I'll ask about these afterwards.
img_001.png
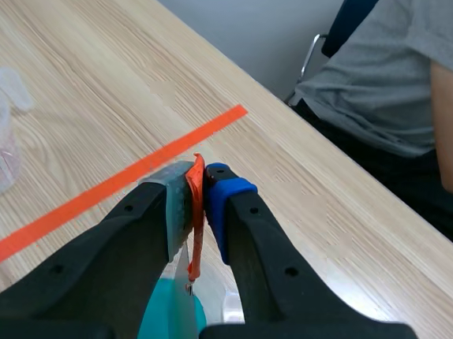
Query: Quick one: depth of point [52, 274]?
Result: approx. 6.2cm
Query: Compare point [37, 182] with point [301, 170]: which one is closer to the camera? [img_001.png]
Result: point [37, 182]
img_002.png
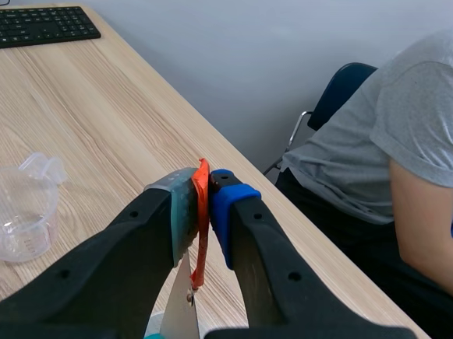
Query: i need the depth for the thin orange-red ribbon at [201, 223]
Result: approx. 12.3cm
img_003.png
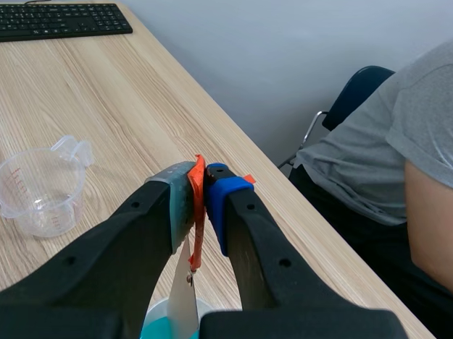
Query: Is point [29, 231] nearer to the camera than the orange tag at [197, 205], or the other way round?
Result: the orange tag at [197, 205]
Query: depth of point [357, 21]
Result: approx. 74.9cm
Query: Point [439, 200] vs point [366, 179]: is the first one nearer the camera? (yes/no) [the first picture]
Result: no
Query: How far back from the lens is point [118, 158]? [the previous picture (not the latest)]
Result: approx. 51.4cm
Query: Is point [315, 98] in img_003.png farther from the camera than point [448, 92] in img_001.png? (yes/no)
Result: yes
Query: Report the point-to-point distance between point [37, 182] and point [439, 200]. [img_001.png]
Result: approx. 69.0cm
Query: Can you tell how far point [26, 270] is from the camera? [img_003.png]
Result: approx. 34.1cm
